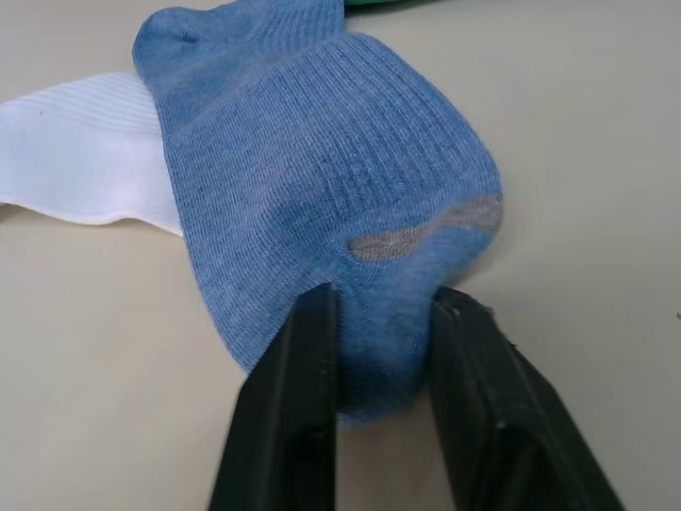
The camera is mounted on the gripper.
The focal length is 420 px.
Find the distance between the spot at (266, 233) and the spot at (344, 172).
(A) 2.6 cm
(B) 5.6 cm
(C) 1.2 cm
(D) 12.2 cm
A
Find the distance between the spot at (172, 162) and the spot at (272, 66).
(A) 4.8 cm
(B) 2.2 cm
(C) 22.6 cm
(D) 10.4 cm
A
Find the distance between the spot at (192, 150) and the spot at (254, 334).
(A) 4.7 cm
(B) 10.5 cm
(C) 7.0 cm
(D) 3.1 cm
C
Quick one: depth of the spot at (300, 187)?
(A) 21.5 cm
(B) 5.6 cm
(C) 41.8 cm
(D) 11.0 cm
D
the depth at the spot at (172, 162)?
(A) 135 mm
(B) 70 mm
A
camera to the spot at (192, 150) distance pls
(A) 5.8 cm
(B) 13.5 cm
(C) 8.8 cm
B
